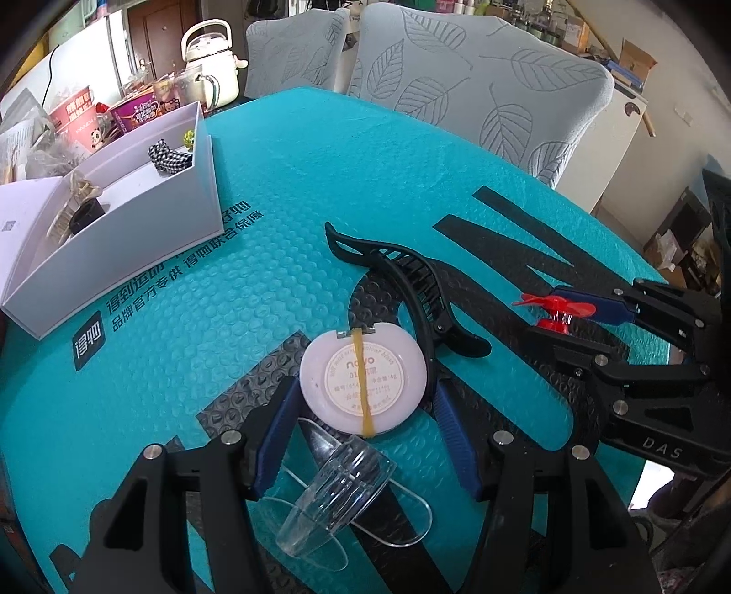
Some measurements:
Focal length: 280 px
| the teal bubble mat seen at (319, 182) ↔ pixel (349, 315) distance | 12.4 centimetres |
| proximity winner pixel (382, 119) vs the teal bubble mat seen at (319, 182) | The teal bubble mat seen at (319, 182) |
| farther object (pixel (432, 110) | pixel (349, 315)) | Pixel (432, 110) |
